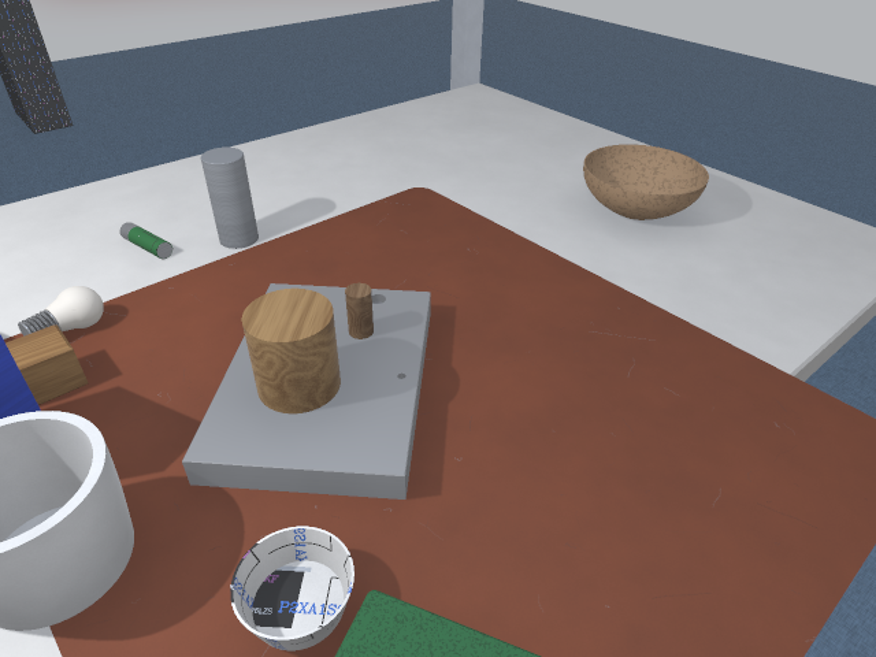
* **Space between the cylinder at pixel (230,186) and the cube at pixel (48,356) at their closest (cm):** 15
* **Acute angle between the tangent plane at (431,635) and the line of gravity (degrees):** 90
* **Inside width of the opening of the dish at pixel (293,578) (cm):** 5
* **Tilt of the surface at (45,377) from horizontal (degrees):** 90
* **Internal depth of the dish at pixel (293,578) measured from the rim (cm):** 2
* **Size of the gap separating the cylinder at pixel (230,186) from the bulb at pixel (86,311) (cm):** 11
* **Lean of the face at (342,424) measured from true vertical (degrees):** 90
